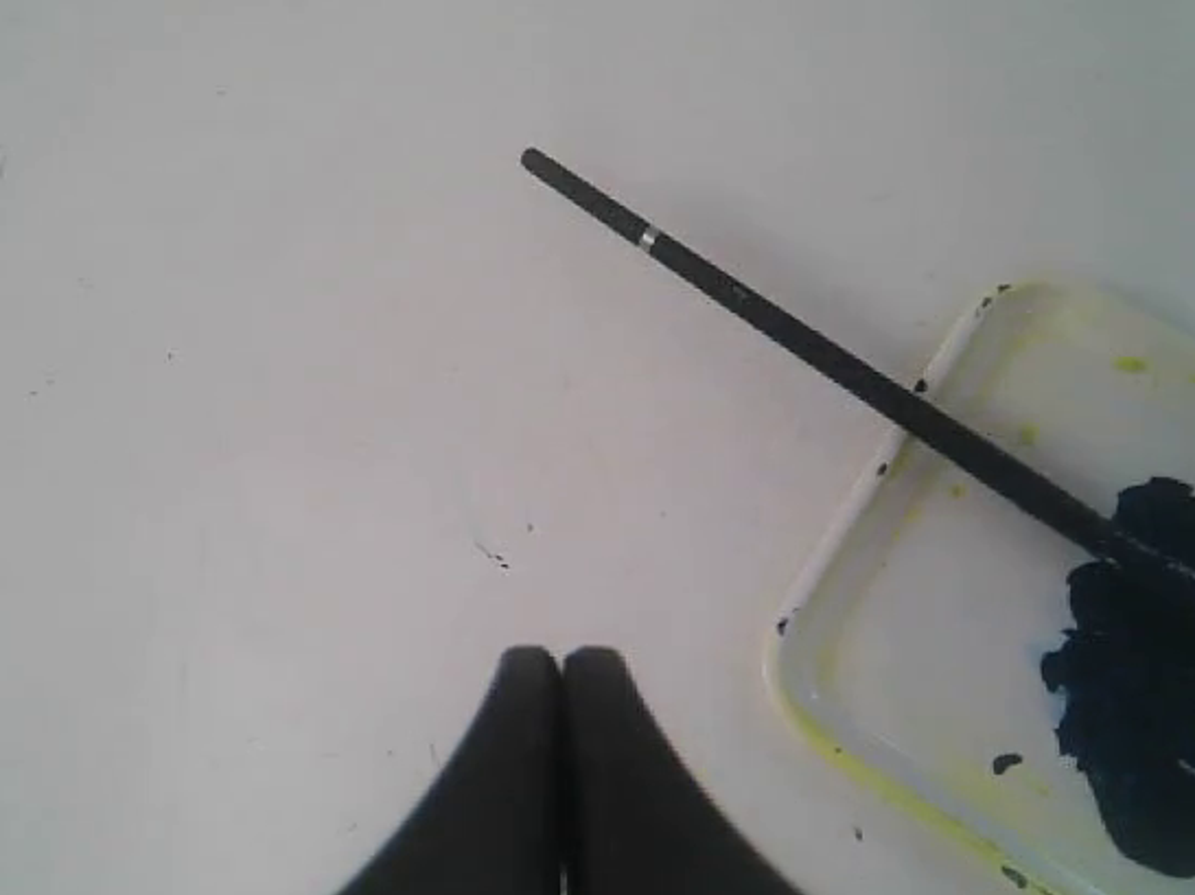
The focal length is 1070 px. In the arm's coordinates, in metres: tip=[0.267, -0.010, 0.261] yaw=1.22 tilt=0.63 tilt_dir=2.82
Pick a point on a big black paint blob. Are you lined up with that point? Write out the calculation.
Big black paint blob: pixel (1158, 696)
Going straight down, the gripper lands at: (567, 736)
Error right in the picture ~ 0.192 m
Error up in the picture ~ 0.013 m
Picture right, in the arm's axes = (cos(yaw), sin(yaw)) = (cos(1.22), sin(1.22)) = (0.344, 0.939)
Picture up, in the arm's axes = (-sin(yaw), cos(yaw)) = (-0.939, 0.344)
Move = error right * picture right + error up * picture up = 0.192 * (0.344, 0.939) + 0.013 * (-0.939, 0.344) = (0.054, 0.185) m
Target = tip + move = (0.267, -0.010) + (0.054, 0.185) = (0.321, 0.175) m
Distance to move = sqrt(0.054**2 + 0.185**2) = 0.193 m
Lined up (within 0.02 m)? 0.193 >= 0.02, so no
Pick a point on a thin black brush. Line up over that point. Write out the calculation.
Thin black brush: pixel (813, 353)
Going straight down, the gripper lands at: (567, 736)
Error right in the picture ~ 0.085 m
Error up in the picture ~ 0.127 m
Picture right, in the arm's axes = (cos(yaw), sin(yaw)) = (cos(1.22), sin(1.22)) = (0.344, 0.939)
Picture up, in the arm's axes = (-sin(yaw), cos(yaw)) = (-0.939, 0.344)
Move = error right * picture right + error up * picture up = 0.085 * (0.344, 0.939) + 0.127 * (-0.939, 0.344) = (-0.090, 0.124) m
Target = tip + move = (0.267, -0.010) + (-0.090, 0.124) = (0.177, 0.114) m
Distance to move = sqrt((-0.090)**2 + 0.124**2) = 0.153 m
Lined up already (within 0.02 m)? 0.153 >= 0.02, so no
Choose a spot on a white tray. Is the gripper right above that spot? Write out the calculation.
White tray: pixel (880, 622)
Going straight down, the gripper lands at: (567, 736)
Error right in the picture ~ 0.107 m
Error up in the picture ~ 0.037 m
Picture right, in the arm's axes = (cos(yaw), sin(yaw)) = (cos(1.22), sin(1.22)) = (0.344, 0.939)
Picture up, in the arm's axes = (-sin(yaw), cos(yaw)) = (-0.939, 0.344)
Move = error right * picture right + error up * picture up = 0.107 * (0.344, 0.939) + 0.037 * (-0.939, 0.344) = (0.002, 0.113) m
Target = tip + move = (0.267, -0.010) + (0.002, 0.113) = (0.269, 0.103) m
Distance to move = sqrt(0.002**2 + 0.113**2) = 0.113 m
Lined up (within 0.02 m)? 0.113 >= 0.02, so no
